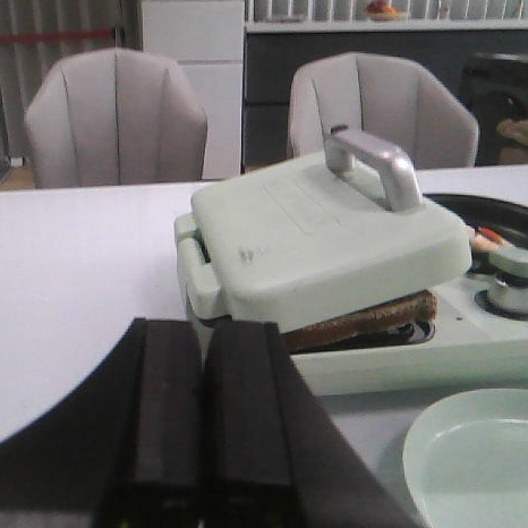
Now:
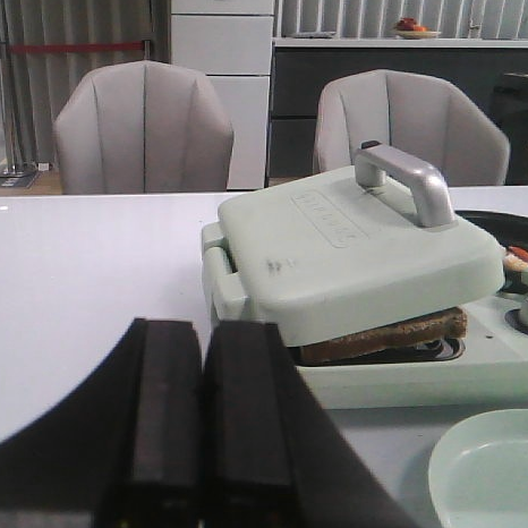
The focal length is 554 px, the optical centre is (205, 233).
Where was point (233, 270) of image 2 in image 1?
[207, 260]
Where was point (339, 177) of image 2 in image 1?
[310, 163]
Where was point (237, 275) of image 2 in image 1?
[210, 266]
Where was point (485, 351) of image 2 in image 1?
[456, 333]
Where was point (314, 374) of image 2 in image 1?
hidden
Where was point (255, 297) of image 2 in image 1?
[228, 287]
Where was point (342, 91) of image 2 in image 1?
[314, 76]
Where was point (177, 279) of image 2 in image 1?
[152, 271]
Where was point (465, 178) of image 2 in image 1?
[435, 161]
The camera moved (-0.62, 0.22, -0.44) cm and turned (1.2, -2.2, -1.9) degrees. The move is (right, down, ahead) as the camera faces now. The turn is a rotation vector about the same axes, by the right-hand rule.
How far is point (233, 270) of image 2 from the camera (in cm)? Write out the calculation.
In image 1: (207, 260)
Lens distortion: small
With the camera's turn undone = (207, 260) rotated by (-1.2, 2.2, 1.9) degrees = (227, 272)
Parallax in x = 227 - 233 = -6 px, too small to triangulate
Estimated depth ≈ 46.2 cm
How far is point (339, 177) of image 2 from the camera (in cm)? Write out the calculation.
In image 1: (310, 163)
Lens distortion: small
With the camera's turn undone = (310, 163) rotated by (-1.2, 2.2, 1.9) degrees = (334, 178)
Parallax in x = 334 - 339 = -5 px, too small to triangulate
Estimated depth ≈ 53.2 cm
